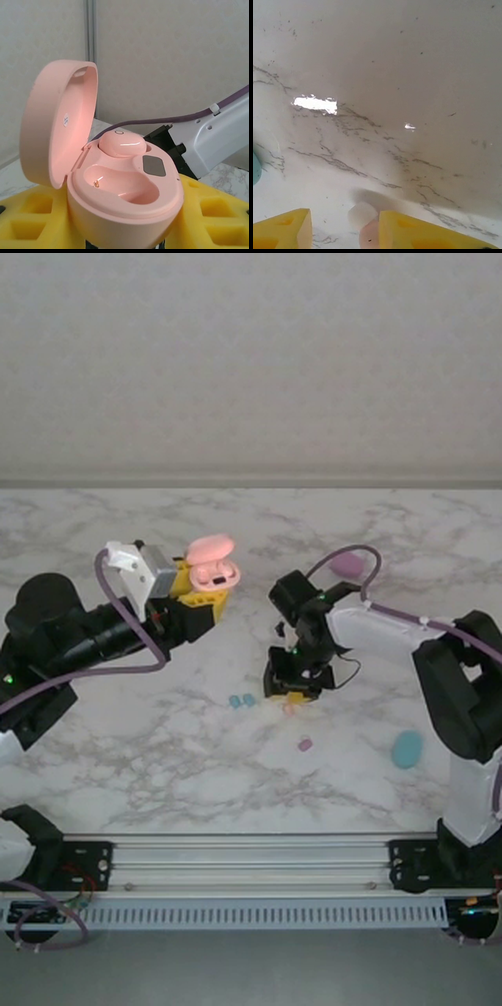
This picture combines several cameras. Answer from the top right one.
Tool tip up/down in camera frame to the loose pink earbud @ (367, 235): down
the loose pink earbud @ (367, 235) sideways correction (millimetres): right 8
